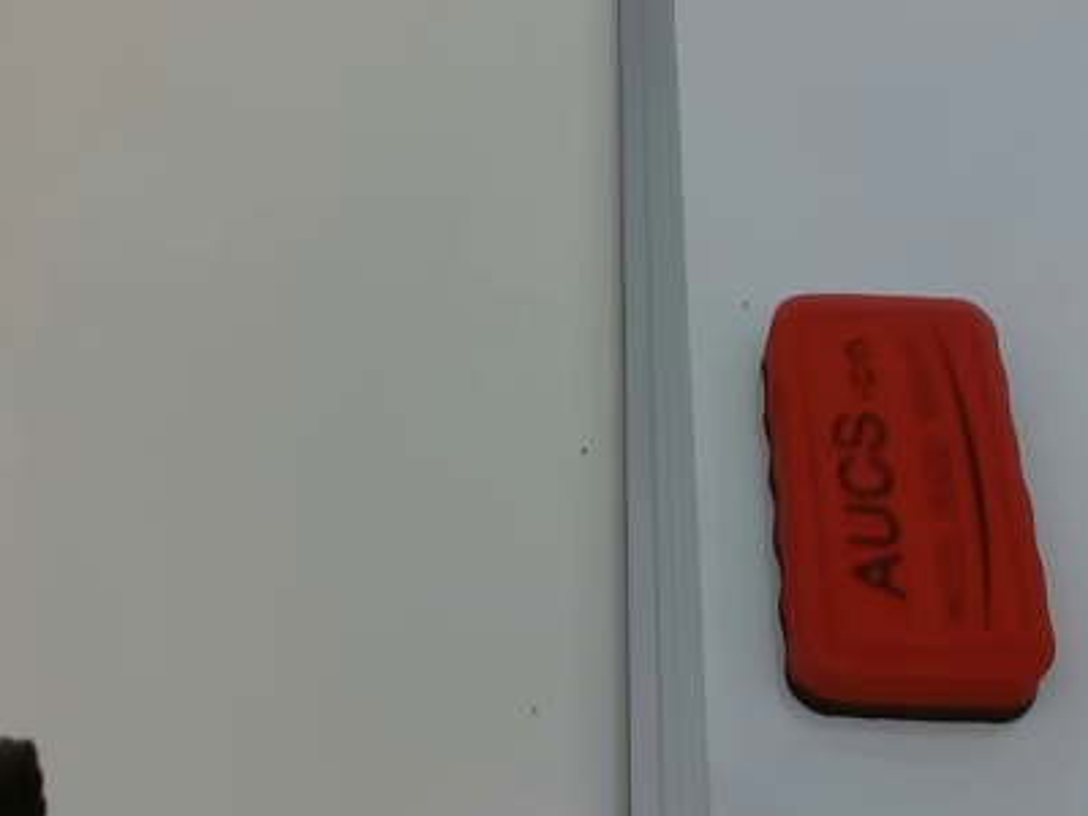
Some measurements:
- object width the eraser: 5.9 cm
